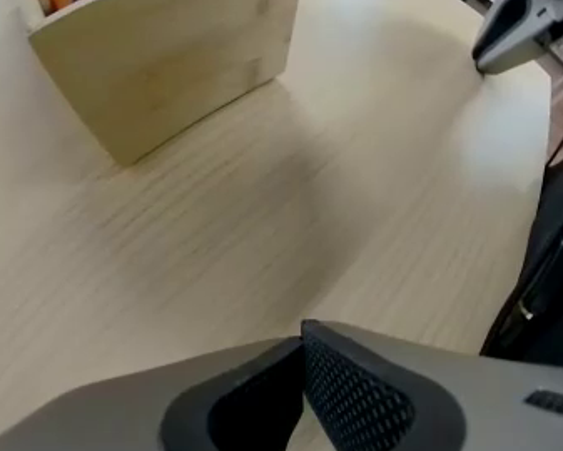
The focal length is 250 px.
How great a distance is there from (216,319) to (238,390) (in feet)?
0.140

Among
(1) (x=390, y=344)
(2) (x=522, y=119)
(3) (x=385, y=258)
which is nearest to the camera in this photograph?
(1) (x=390, y=344)

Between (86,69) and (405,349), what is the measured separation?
0.477ft

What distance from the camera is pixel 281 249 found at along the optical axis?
120mm

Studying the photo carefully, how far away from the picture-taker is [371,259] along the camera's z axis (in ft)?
0.406

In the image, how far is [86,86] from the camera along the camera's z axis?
0.069m

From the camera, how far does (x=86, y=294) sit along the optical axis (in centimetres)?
10.3

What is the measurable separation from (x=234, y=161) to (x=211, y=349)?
0.093m

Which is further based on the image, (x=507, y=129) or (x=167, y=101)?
(x=507, y=129)

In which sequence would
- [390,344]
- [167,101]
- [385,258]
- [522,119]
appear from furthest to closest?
1. [522,119]
2. [385,258]
3. [167,101]
4. [390,344]

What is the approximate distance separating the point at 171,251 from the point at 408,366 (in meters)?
0.106

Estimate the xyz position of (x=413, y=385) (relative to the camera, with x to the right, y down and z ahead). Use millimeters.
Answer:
(35, 44, 57)

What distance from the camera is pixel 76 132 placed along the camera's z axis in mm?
124

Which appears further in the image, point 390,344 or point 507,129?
point 507,129

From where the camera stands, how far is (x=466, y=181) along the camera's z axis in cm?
14.8

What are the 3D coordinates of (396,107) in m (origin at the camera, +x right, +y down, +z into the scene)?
(0.083, -0.085, 0.160)

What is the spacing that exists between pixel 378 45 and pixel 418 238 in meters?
0.178

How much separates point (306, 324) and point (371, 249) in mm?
51

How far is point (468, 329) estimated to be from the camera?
117mm

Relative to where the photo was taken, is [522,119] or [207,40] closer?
[207,40]

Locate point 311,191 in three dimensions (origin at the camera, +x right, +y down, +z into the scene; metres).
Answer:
(0.016, -0.018, 0.131)

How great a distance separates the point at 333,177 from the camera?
13.5 cm

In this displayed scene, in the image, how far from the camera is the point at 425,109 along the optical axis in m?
0.164
